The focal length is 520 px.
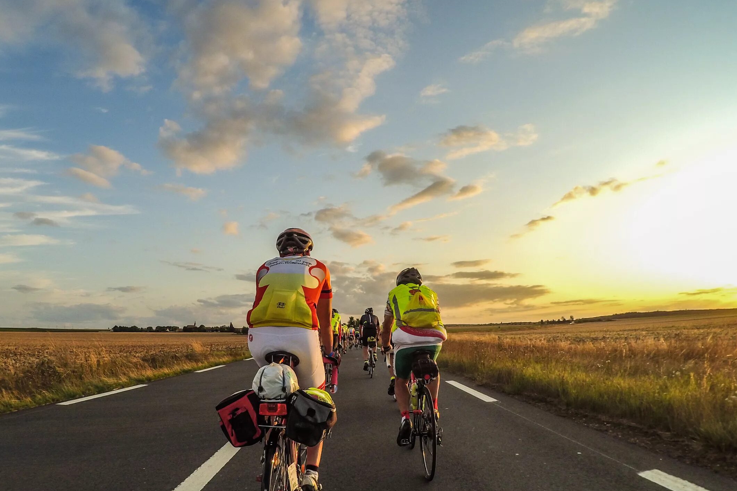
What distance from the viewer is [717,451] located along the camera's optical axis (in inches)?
226

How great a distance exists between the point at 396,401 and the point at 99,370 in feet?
30.3

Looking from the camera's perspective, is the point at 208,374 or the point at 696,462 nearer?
the point at 696,462

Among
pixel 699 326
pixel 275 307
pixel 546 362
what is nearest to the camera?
pixel 275 307

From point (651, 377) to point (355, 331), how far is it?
33.7 meters

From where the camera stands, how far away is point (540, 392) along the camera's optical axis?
414 inches

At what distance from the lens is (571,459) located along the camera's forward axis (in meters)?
5.62

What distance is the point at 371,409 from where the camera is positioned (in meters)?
9.34

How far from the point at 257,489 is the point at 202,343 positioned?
128 feet

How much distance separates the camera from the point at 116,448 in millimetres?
6036

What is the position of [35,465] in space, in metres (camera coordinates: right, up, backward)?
(-3.44, -2.28, -5.27)

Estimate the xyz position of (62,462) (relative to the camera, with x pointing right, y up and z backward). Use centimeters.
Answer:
(-323, -229, -540)

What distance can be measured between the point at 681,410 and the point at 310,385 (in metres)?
5.47

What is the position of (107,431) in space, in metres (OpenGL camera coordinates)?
(-3.57, -2.55, -7.01)

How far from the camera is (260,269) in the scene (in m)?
3.76

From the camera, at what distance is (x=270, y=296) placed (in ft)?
11.9

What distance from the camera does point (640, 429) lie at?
703 cm

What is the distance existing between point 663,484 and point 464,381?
30.8ft

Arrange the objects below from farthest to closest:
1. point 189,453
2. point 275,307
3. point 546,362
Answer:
point 546,362 > point 189,453 > point 275,307

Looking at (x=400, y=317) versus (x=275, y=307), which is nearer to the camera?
(x=275, y=307)

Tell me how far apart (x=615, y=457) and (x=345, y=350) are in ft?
95.0

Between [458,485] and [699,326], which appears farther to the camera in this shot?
[699,326]

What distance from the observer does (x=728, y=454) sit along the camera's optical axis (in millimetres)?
5577
